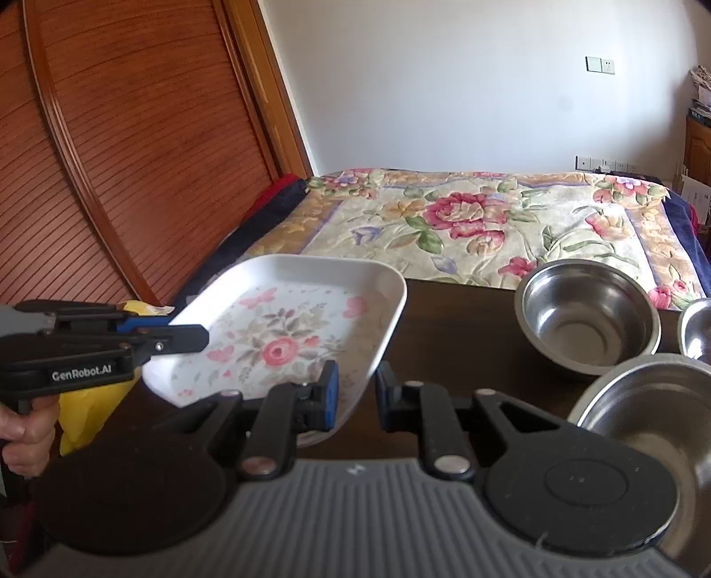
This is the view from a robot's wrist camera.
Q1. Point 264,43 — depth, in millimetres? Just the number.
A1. 1594

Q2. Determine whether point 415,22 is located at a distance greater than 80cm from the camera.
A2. yes

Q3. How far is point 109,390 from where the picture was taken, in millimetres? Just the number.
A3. 469

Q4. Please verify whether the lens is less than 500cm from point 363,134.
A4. yes

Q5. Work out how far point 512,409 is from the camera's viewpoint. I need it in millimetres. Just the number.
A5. 77

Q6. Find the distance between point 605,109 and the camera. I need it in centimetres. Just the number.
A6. 119.9

